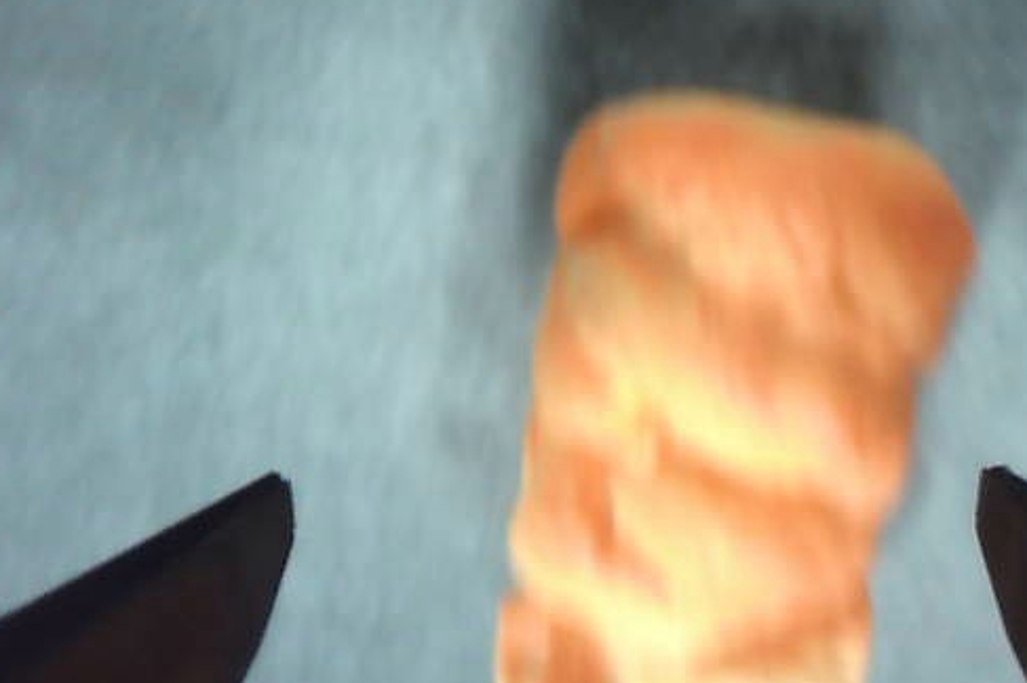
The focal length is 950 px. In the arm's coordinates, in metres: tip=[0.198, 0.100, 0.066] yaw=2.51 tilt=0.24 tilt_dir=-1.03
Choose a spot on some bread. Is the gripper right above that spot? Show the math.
Bread: pixel (728, 435)
Spot straight below the gripper: (645, 494)
Gap right in the picture ≈ 0.010 m
Gap up in the picture ≈ 0.010 m
Picture right, in the arm's axes = (cos(yaw), sin(yaw)) = (cos(2.51), sin(2.51)) = (-0.807, 0.590)
Picture up, in the arm's axes = (-sin(yaw), cos(yaw)) = (-0.590, -0.807)
Move = gap right * picture right + gap up * picture up = 0.010 * (-0.807, 0.590) + 0.010 * (-0.590, -0.807) = (-0.014, -0.002) m
New position = tip + move = (0.198, 0.100) + (-0.014, -0.002) = (0.184, 0.098) m
Length of the move = sqrt((-0.014)^2 + (-0.002)^2) = 0.014 m
Lined up (within 0.02 m)? 0.014 < 0.02, so yes
